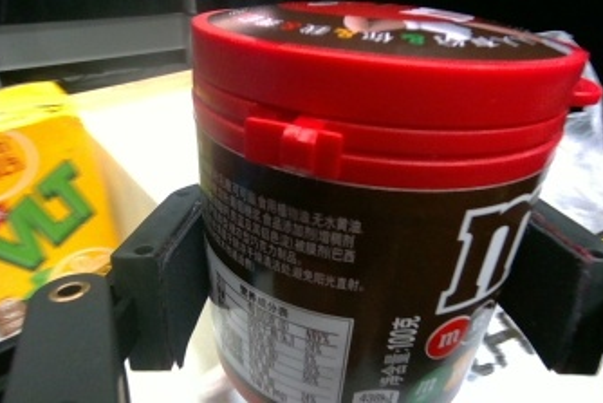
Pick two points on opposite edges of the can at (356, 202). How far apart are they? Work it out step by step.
Real size ≈ 5.2 cm
Endpoints: (204, 202), (531, 202)
Size in pixels = 531 − 204 = 327 px
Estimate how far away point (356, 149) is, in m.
0.049
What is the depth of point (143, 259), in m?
0.064
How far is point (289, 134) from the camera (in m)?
0.049
